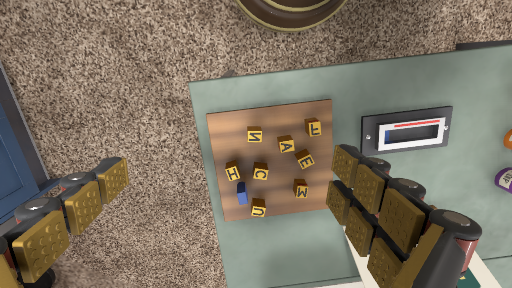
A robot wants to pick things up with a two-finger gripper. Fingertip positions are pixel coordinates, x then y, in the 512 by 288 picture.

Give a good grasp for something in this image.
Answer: [[291, 162], [315, 150]]

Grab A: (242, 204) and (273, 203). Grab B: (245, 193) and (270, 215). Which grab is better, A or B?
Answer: A

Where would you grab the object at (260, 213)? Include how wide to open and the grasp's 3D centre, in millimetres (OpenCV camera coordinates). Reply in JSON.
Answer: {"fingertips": [[254, 216], [262, 191]], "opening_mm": 53, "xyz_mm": [4, 105, 440]}

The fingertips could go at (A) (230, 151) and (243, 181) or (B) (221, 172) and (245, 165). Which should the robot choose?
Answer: B

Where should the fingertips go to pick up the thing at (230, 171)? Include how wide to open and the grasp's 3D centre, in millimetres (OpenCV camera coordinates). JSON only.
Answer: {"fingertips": [[221, 172], [244, 164]], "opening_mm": 40, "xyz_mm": [-37, 40, 415]}

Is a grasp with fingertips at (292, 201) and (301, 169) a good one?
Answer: Yes

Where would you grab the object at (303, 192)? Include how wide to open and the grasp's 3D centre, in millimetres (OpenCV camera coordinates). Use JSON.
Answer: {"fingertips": [[287, 186], [310, 187]], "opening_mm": 41, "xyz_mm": [74, 74, 433]}

